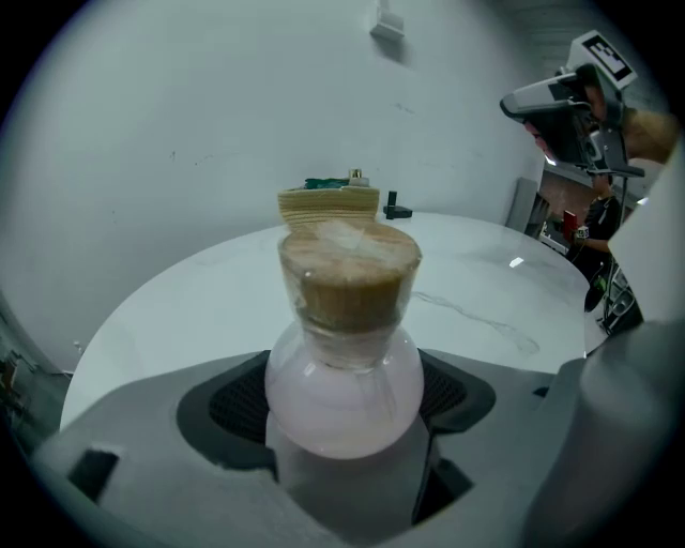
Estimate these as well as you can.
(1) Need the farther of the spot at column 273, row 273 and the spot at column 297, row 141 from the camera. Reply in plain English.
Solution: It would be the spot at column 297, row 141.
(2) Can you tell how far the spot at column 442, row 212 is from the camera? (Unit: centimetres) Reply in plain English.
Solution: Maybe 56.4 cm.
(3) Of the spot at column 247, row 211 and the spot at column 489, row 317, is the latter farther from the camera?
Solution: no
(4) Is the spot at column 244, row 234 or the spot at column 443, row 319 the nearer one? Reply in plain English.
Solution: The spot at column 443, row 319.
